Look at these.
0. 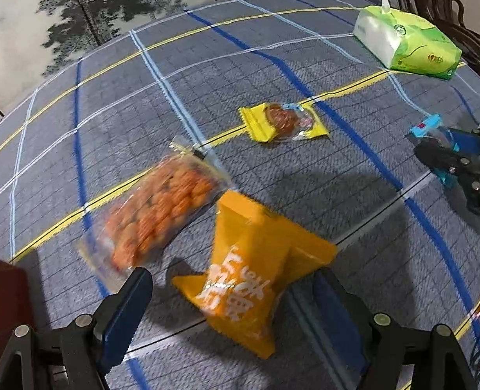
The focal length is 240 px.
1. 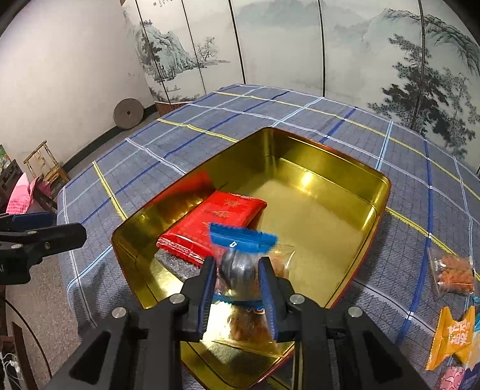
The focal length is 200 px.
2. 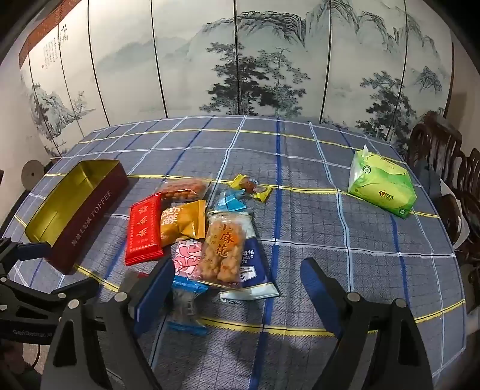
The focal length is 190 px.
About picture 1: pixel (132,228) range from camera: 17.4 cm
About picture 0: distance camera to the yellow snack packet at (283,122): 15.7 cm
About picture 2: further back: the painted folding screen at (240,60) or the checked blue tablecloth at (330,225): the painted folding screen
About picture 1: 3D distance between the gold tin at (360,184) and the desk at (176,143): 32.8 cm
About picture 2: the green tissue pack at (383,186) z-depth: 23.8 cm
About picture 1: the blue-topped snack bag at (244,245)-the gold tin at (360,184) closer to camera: the blue-topped snack bag
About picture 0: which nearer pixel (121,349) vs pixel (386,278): pixel (121,349)
